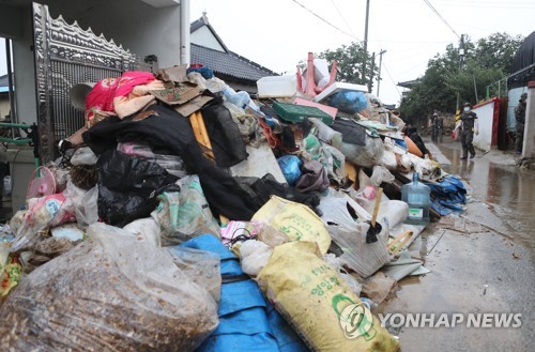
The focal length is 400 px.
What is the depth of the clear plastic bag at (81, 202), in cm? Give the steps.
Endpoints: (69, 179), (97, 222)
True span: about 38.5 cm
Span in the image = sqrt((97 - 69)^2 + (222 - 179)^2) = 51 px
Depth = focal length * true span / span in the image = 400 * 38.5 / 51 = 302.0 cm
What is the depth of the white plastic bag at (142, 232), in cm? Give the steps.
Endpoints: (123, 227), (161, 245)
True span: about 26.8 cm
Span in the image = sqrt((161 - 123)^2 + (245 - 227)^2) = 42 px
Depth = focal length * true span / span in the image = 400 * 26.8 / 42 = 255.2 cm
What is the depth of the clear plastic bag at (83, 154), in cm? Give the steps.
Endpoints: (70, 158), (97, 158)
True span: about 23.4 cm
Span in the image = 97 - 70 = 27 px
Depth = focal length * true span / span in the image = 400 * 23.4 / 27 = 346.7 cm
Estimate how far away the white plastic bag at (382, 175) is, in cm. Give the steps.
Endpoints: (369, 178), (395, 178)
True span: about 32.7 cm
Span in the image = 395 - 369 = 26 px
Depth = focal length * true span / span in the image = 400 * 32.7 / 26 = 503.1 cm
